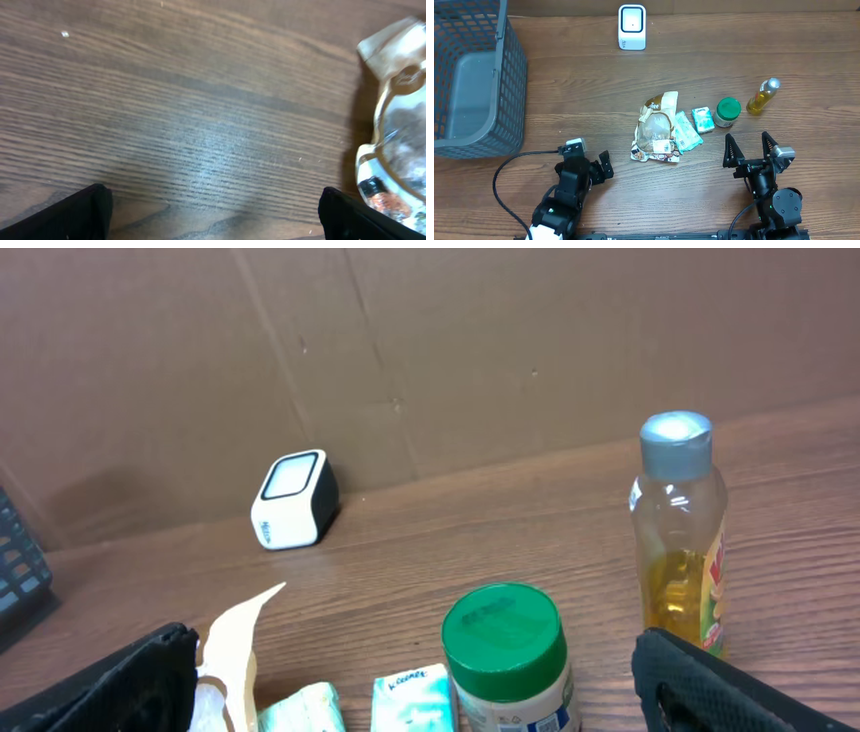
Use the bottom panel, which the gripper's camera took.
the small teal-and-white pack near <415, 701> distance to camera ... 10.9 inches
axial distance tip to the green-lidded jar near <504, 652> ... 3.7 inches
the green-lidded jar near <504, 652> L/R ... right
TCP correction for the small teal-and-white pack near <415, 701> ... 0.3 inches to the left, then 6.6 inches down
